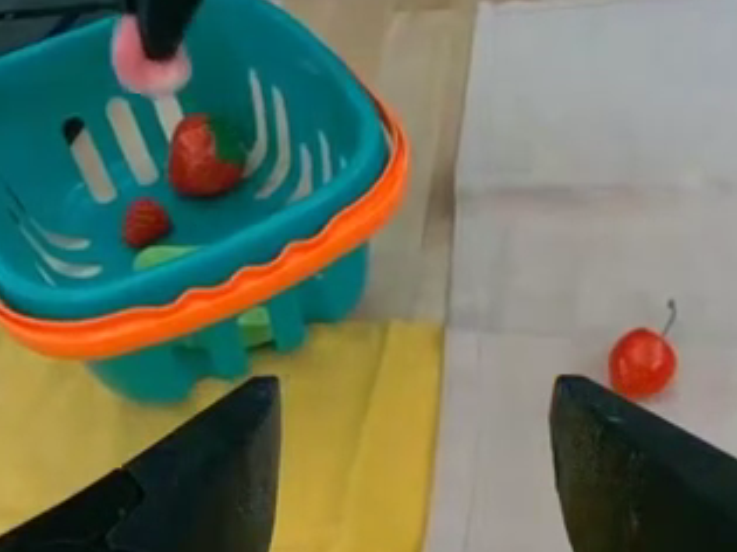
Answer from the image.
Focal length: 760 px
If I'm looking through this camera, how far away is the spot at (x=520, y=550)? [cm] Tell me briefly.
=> Looking through the camera, the spot at (x=520, y=550) is about 25.5 cm away.
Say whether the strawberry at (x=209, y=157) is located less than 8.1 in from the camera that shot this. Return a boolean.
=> false
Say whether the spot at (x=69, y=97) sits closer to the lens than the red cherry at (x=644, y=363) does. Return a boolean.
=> false
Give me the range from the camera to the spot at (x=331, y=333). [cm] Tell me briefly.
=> From where the picture was taken, the spot at (x=331, y=333) is about 33.7 cm away.
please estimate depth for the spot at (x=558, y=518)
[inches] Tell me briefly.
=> The estimated depth of the spot at (x=558, y=518) from the camera is 10.3 in.
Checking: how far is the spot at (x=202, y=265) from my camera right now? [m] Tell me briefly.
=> From the lens, the spot at (x=202, y=265) is about 0.252 m away.
